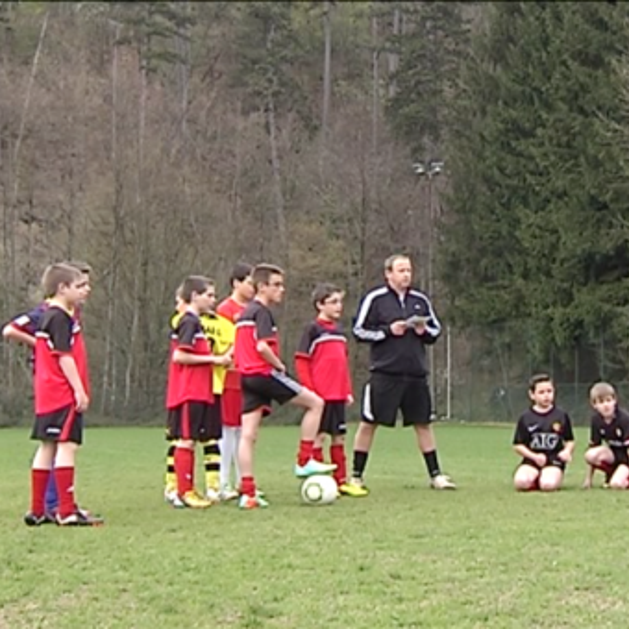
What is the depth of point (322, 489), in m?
9.45
